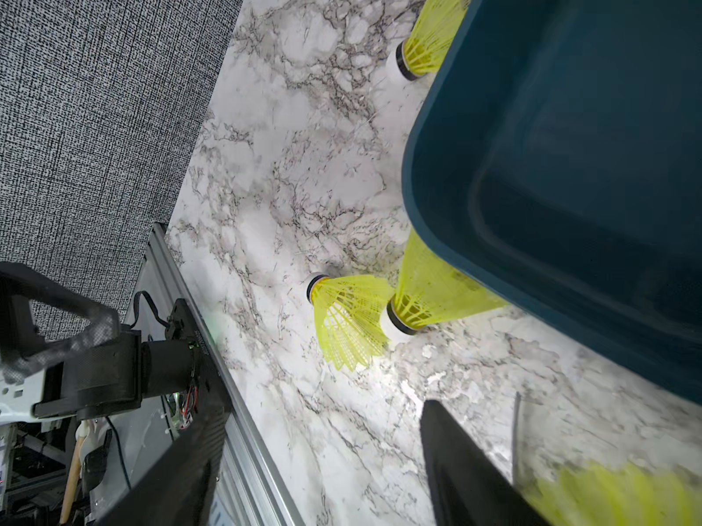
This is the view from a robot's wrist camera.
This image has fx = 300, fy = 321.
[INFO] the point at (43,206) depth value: 44.1 cm
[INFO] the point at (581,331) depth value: 10.6 cm
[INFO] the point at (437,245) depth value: 13.8 cm
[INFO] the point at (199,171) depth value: 46.2 cm
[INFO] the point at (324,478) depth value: 24.3 cm
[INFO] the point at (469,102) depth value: 16.0 cm
